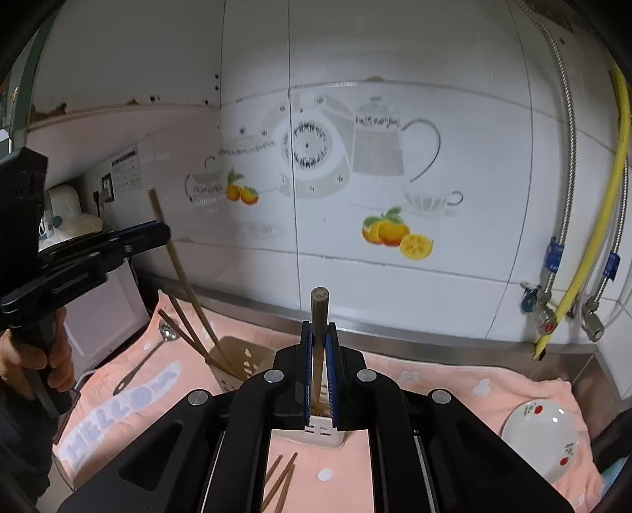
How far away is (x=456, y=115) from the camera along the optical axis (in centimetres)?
21.2

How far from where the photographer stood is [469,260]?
11.21 inches

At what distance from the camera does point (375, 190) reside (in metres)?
0.293

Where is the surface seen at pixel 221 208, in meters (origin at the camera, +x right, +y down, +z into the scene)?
(-0.162, -0.104, 0.389)

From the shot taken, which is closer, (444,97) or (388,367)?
(444,97)

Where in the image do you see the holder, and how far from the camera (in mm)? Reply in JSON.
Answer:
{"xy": [237, 367], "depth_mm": 339}

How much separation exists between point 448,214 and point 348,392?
0.275 m

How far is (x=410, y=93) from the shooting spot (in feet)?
0.721

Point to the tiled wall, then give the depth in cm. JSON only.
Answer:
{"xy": [356, 197], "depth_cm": 30.7}

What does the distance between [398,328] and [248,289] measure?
281 mm

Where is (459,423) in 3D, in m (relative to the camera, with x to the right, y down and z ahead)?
(0.044, 0.048, 0.054)

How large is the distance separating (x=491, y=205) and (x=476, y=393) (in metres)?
0.322

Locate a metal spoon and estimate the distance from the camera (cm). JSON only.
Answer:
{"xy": [150, 355], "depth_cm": 44.4}

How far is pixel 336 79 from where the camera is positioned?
0.788ft

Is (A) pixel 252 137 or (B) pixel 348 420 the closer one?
(B) pixel 348 420

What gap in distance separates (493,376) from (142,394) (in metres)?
0.655

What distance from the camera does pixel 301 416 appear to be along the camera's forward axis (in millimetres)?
66

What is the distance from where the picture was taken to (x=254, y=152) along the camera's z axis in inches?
12.76

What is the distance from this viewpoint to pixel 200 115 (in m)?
0.322

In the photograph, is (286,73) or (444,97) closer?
(444,97)

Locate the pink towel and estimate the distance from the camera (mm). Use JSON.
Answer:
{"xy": [435, 383], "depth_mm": 348}
